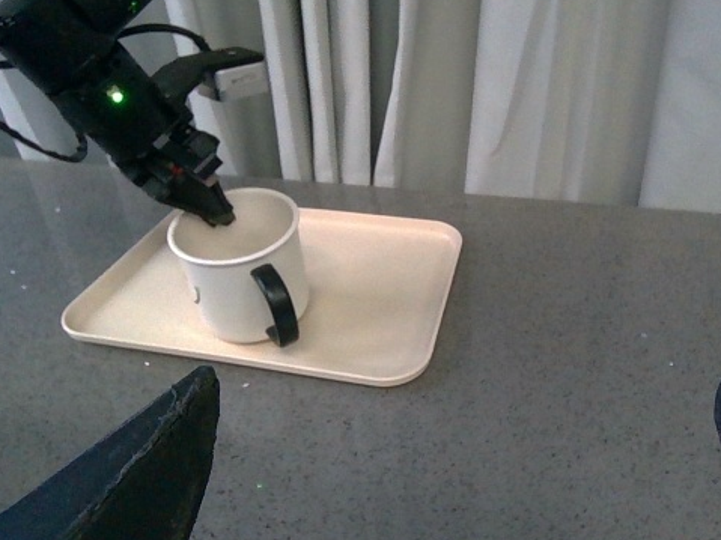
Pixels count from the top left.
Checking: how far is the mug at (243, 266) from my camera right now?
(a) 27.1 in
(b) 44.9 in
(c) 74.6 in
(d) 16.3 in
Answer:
d
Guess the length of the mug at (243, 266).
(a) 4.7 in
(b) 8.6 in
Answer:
a
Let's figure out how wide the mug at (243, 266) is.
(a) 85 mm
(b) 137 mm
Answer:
a
